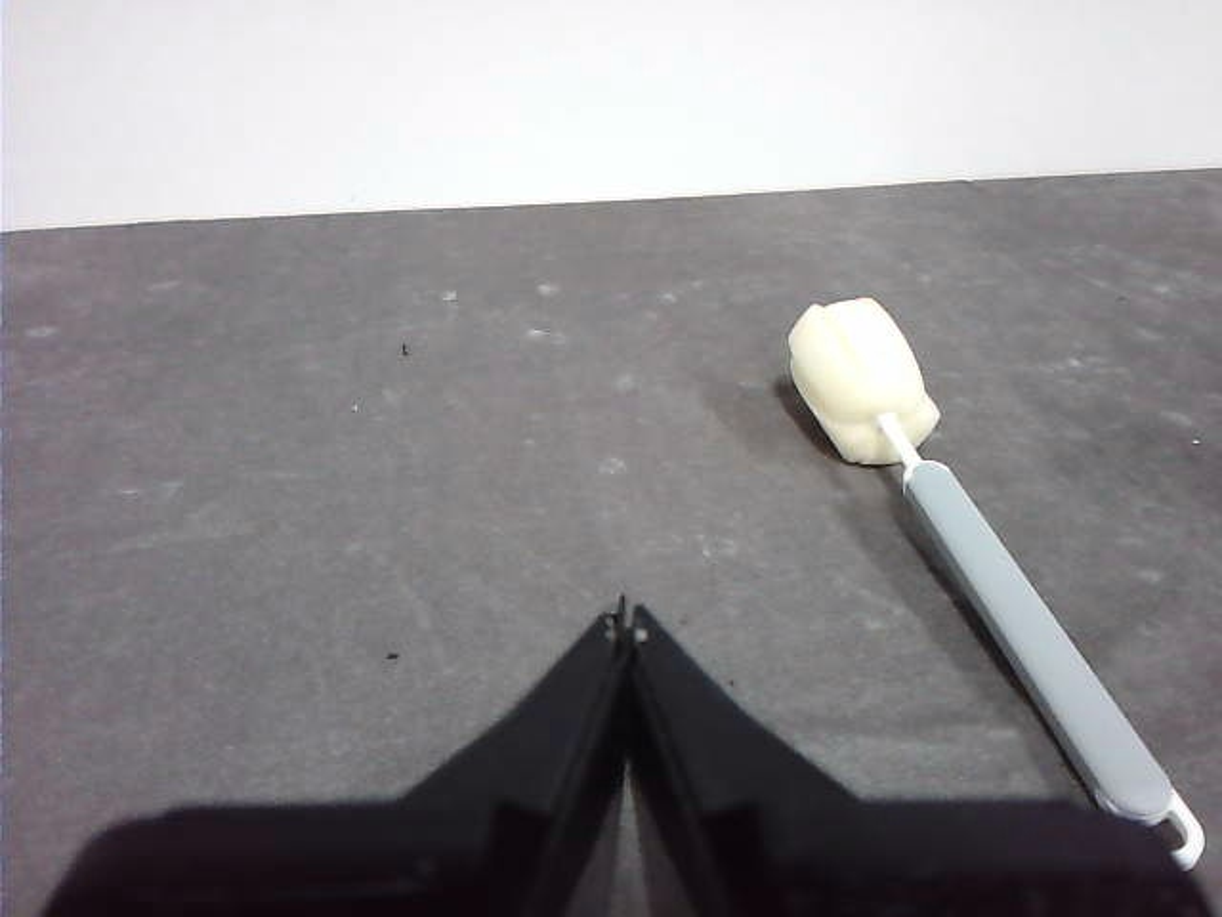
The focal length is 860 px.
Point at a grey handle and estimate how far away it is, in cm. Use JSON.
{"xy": [1110, 753], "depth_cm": 24.6}
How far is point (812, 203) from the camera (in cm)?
74.9
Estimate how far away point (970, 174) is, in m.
0.80
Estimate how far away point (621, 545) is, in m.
0.34
